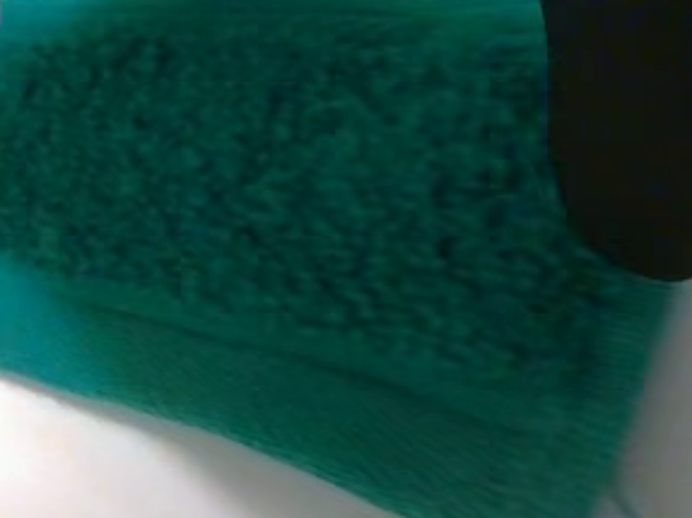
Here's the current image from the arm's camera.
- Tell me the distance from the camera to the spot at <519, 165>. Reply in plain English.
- 140 millimetres, roughly.
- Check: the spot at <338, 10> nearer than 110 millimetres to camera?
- No.
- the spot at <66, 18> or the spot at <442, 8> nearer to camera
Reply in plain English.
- The spot at <442, 8> is in front.
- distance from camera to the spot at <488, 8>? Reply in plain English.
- 155 millimetres, roughly.
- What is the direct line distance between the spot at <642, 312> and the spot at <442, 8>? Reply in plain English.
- About 63 millimetres.
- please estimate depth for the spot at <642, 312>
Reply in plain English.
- 121 millimetres or so.
